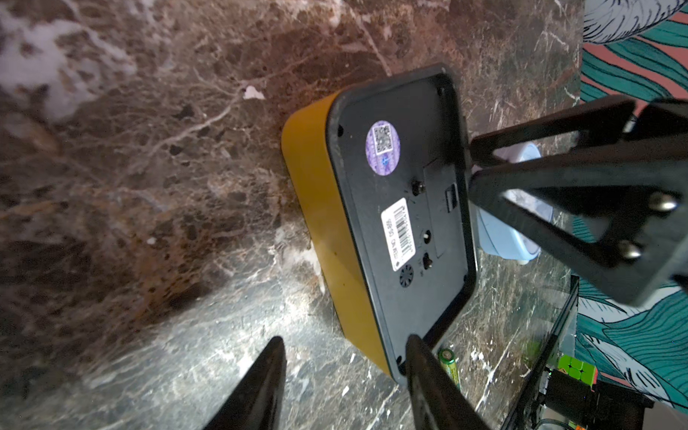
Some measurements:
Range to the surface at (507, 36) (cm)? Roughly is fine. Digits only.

27

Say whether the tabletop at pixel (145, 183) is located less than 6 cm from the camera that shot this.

no

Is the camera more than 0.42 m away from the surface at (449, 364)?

no

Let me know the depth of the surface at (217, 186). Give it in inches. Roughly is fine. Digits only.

4

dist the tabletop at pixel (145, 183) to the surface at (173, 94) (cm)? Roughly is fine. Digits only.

3

